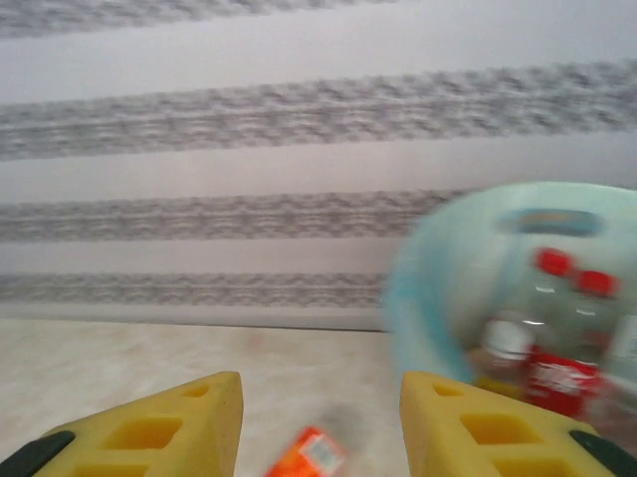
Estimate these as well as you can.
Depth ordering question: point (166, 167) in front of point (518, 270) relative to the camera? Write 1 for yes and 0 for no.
0

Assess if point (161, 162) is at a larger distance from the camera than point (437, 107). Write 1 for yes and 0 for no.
1

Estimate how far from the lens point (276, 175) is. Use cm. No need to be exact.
Around 48 centimeters.

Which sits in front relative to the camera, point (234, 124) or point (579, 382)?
Point (579, 382).

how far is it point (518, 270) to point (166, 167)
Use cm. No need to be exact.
Around 42 centimeters.

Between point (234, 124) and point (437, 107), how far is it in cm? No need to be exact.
Around 22 centimeters.

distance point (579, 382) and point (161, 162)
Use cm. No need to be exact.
Around 48 centimeters.

